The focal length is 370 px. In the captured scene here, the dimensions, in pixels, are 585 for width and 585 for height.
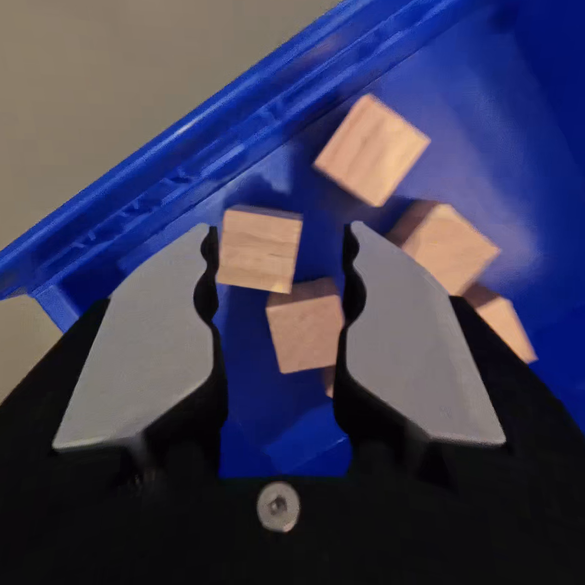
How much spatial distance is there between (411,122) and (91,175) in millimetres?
191

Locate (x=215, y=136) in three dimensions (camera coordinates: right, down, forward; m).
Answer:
(-0.028, -0.059, 0.130)

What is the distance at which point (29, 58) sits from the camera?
192 millimetres

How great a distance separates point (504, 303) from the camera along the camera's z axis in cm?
19.4

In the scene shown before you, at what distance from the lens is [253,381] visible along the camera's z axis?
0.25 meters

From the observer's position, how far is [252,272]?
0.19m

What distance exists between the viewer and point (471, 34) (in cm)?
18.6

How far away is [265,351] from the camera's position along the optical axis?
0.809ft

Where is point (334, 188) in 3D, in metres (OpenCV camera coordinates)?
(0.026, -0.064, 0.214)

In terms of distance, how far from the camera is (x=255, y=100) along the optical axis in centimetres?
11.9

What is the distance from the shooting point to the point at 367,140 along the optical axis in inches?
6.66

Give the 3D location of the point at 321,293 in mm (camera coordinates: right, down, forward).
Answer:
(16, -2, 201)

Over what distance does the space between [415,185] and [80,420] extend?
0.20m

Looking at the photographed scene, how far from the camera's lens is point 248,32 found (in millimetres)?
188

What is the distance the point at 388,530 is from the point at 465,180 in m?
0.21
